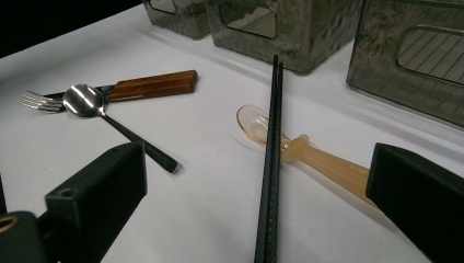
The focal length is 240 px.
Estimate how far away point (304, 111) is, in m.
0.204
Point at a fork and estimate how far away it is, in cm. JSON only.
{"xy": [38, 101], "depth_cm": 27.8}
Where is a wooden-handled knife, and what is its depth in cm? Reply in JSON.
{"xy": [153, 84], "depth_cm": 26.1}
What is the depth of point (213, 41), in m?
0.316
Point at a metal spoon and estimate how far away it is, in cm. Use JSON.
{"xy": [84, 101], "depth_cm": 25.4}
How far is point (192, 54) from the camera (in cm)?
31.6
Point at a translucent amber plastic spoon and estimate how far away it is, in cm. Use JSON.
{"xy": [306, 152], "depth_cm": 16.3}
